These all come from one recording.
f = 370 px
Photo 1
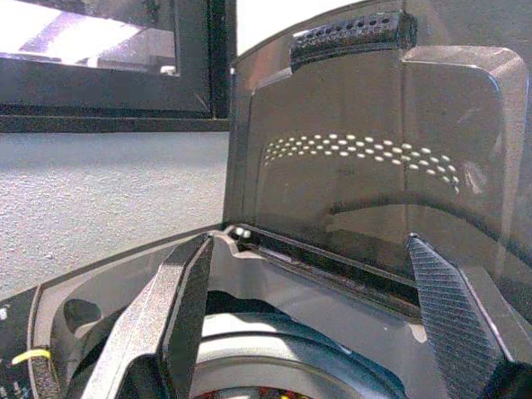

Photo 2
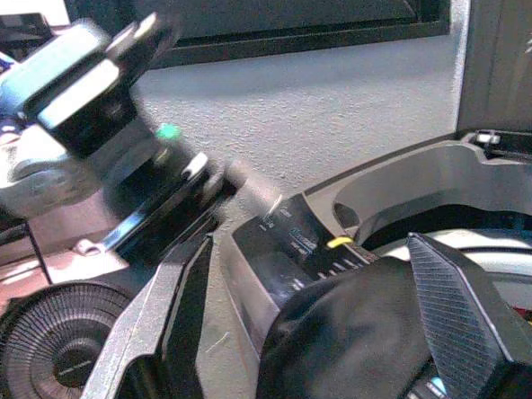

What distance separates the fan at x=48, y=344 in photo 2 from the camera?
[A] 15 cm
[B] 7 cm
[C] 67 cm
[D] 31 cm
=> [C]
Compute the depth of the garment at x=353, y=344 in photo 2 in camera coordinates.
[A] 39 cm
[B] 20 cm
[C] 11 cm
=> [B]
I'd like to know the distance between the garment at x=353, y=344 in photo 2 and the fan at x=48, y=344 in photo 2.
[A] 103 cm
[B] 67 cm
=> [B]
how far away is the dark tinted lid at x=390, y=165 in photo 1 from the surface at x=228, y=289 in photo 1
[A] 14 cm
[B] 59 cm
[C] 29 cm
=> [C]
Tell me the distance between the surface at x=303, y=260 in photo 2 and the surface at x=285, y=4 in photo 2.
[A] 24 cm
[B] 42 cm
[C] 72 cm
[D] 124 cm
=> [B]
